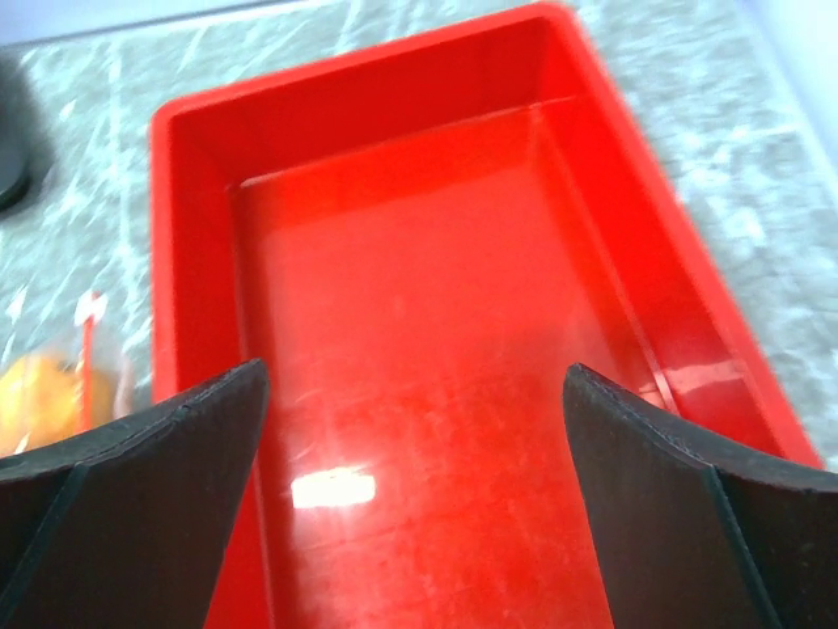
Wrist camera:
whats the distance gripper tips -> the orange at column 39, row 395 ~8.9 in.
